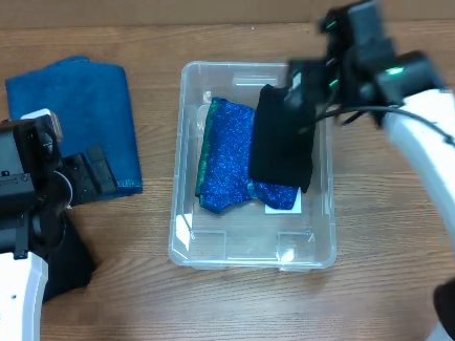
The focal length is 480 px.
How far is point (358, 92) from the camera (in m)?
0.531
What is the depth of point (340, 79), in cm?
62.6
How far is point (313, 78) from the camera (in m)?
0.682
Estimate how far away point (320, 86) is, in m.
0.687
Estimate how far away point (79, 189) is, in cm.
63.9
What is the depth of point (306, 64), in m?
0.675
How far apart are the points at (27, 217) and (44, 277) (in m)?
0.064
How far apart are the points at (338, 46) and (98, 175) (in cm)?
35.9
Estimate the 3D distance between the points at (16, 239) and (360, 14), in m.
0.441
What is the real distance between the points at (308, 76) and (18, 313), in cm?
47.3
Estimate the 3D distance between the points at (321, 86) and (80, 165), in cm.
35.1
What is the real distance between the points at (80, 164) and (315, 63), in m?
0.351
